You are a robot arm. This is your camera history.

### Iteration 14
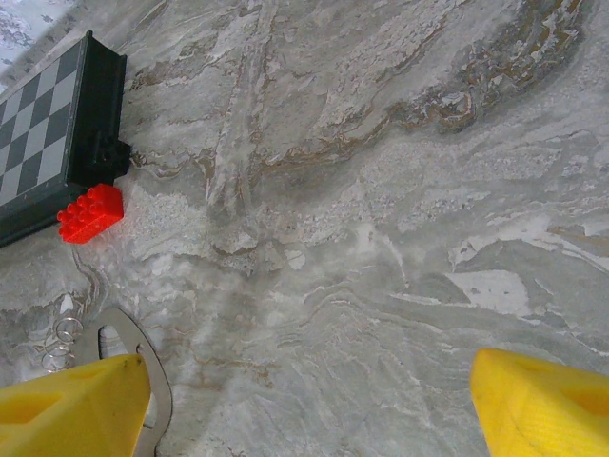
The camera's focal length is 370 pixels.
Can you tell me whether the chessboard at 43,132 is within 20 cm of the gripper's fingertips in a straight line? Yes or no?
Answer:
No
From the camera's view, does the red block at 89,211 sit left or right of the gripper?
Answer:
Left

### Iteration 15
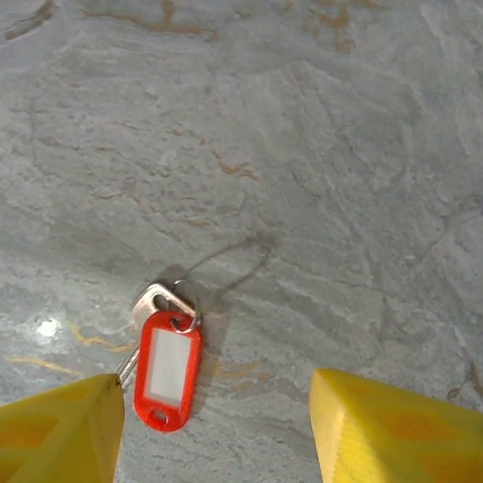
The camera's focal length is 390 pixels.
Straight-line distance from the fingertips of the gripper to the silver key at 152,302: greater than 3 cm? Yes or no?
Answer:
Yes
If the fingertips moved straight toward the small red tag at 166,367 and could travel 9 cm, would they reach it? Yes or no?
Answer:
Yes
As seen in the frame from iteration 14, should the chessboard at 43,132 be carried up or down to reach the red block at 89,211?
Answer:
Down
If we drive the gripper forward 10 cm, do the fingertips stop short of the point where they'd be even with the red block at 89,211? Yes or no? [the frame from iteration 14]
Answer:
Yes
